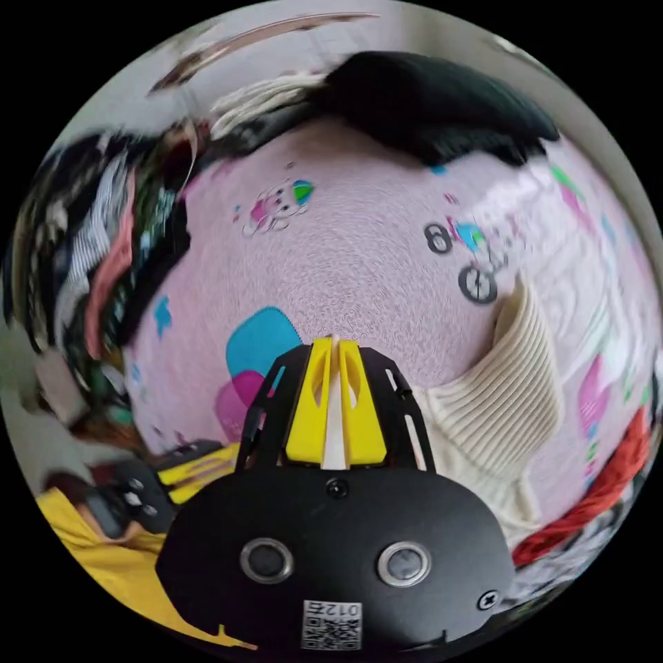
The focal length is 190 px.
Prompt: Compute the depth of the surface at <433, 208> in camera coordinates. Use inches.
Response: 8.4

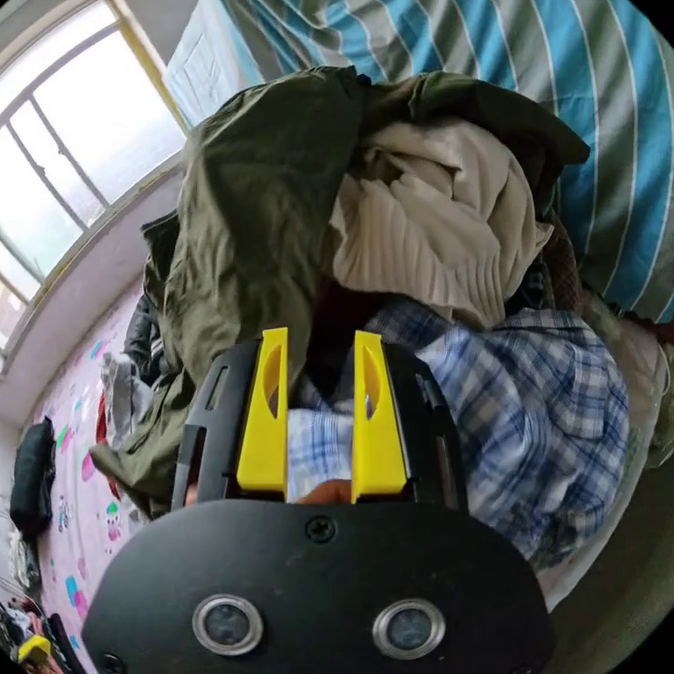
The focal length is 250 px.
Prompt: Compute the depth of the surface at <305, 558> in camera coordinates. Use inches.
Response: 1.6

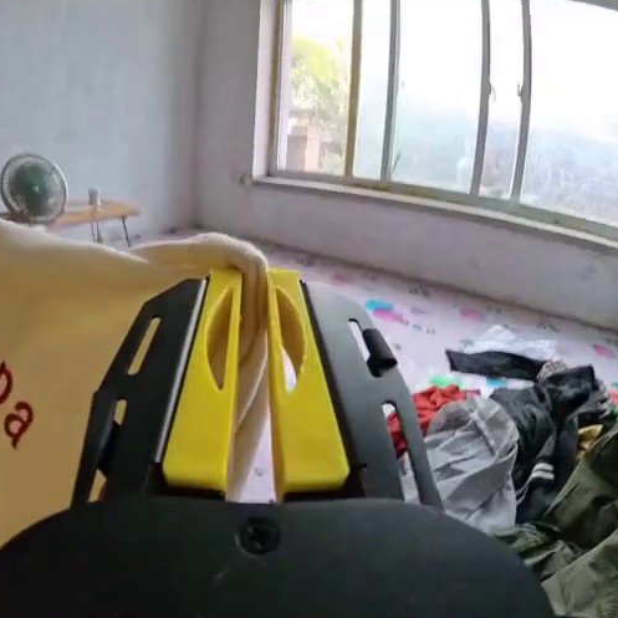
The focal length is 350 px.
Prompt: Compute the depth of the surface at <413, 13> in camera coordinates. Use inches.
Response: 59.9

